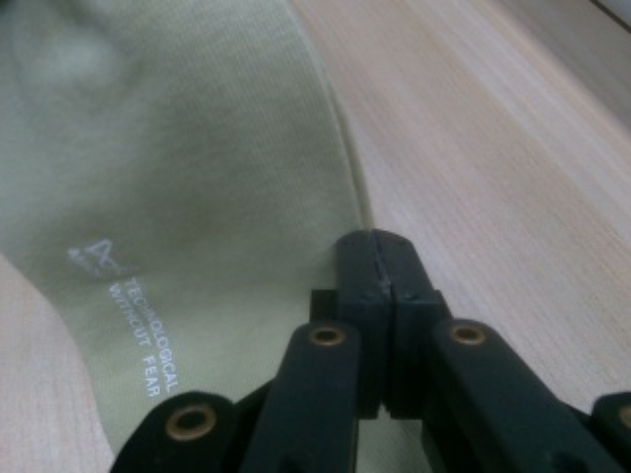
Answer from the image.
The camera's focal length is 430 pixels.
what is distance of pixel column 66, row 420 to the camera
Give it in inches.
4.3

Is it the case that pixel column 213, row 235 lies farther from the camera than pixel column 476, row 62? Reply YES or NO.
NO

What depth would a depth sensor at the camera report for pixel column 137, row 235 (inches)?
3.9

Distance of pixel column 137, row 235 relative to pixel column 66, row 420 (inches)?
2.1

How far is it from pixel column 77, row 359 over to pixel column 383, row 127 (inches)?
4.4

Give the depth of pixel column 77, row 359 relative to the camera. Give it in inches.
4.4

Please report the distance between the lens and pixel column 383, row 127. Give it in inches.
5.6

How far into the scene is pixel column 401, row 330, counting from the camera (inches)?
2.7

